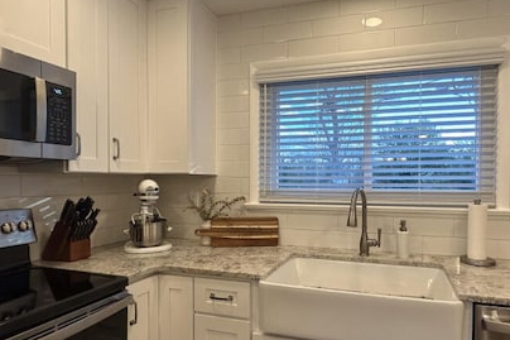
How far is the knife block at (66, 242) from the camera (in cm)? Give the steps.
Opposite edges: (41, 253), (91, 253)
Physical size: about 24.2 cm
Size in pixels = 91 - 41 = 50 px
Focal length: about 350 px
Depth = focal length * physical size / size in pixels = 350 * 24.2 / 50 = 169.4 cm
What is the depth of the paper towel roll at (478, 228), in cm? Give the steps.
Opposite edges: (477, 200), (476, 261)
Physical size: about 30.3 cm
Size in pixels = sqrt((477 - 476)^2 + (261 - 200)^2) = 61 px
Depth = focal length * physical size / size in pixels = 350 * 30.3 / 61 = 173.9 cm
